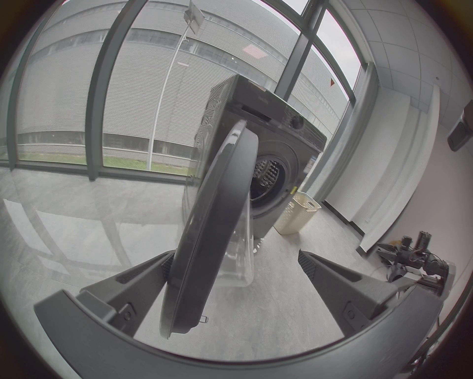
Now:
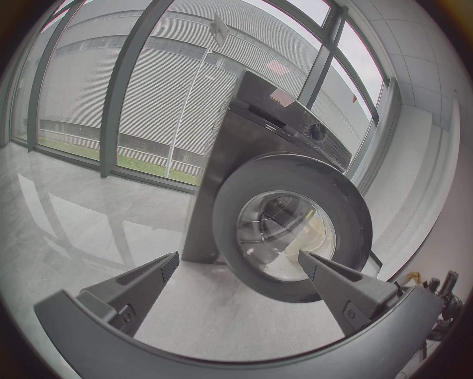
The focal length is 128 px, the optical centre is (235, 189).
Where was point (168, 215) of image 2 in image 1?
[165, 207]
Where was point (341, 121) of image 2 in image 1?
[318, 104]
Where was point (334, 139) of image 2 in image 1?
[311, 126]
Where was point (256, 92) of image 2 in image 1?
[246, 93]
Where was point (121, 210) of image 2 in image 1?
[119, 210]
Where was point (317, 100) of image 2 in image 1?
[297, 83]
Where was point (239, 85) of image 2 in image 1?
[232, 87]
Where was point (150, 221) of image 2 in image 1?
[149, 215]
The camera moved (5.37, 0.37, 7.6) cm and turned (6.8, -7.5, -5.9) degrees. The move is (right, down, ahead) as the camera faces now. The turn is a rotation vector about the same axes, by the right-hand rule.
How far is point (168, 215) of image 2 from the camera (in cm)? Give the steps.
In image 1: (165, 207)
Lens distortion: too large to triangulate
Estimated depth ≈ 83.7 cm
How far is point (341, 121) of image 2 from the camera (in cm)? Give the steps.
In image 1: (318, 104)
Lens distortion: too large to triangulate
Estimated depth ≈ 111.9 cm
